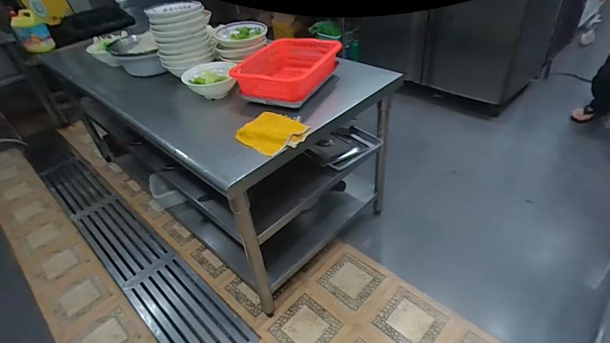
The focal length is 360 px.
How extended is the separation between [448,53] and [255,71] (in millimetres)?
1694

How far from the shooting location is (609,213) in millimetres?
1793

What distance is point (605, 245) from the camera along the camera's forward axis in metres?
1.72

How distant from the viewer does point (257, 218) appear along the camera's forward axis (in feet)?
4.37

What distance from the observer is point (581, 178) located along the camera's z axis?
2009mm

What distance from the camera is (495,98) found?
2.52 m

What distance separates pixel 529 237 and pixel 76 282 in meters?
2.31

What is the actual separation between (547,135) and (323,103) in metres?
1.88

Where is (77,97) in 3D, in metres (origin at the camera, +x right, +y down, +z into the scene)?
(-1.321, -0.428, 2.069)

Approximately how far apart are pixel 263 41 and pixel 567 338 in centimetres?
175.0

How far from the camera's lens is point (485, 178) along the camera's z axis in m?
2.25

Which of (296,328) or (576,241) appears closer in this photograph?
(296,328)

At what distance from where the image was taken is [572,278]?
176.9 cm

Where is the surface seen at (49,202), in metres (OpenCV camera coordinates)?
(-1.577, 0.193, 2.201)

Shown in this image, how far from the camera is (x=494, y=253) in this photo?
204.6cm

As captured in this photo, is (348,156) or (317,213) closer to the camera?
(348,156)

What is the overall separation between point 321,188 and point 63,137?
6.587 feet

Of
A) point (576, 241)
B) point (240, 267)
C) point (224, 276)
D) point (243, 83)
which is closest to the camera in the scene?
point (243, 83)

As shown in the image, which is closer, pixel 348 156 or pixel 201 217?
pixel 348 156

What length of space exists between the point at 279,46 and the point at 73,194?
1700 millimetres

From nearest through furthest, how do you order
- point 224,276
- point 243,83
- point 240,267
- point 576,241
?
point 243,83 → point 240,267 → point 224,276 → point 576,241

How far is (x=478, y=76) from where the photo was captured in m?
2.49

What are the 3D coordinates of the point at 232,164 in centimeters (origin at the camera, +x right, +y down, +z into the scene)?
(-21.2, -1.9, 105.0)
